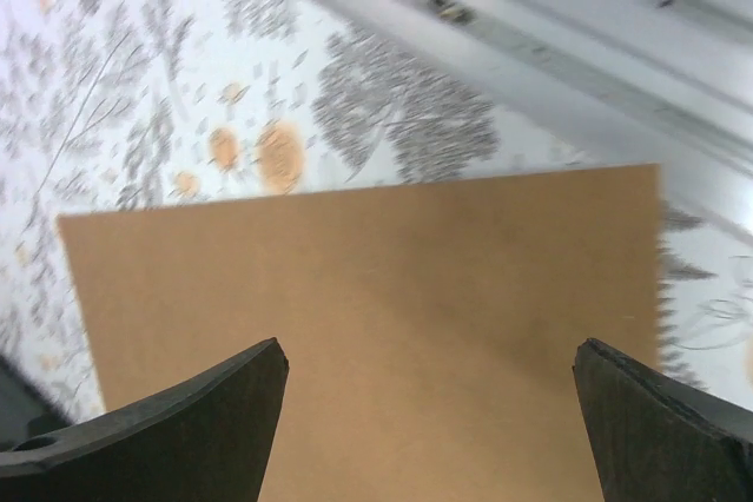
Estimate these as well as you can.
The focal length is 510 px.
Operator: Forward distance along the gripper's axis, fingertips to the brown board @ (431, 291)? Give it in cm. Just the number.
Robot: 6.4
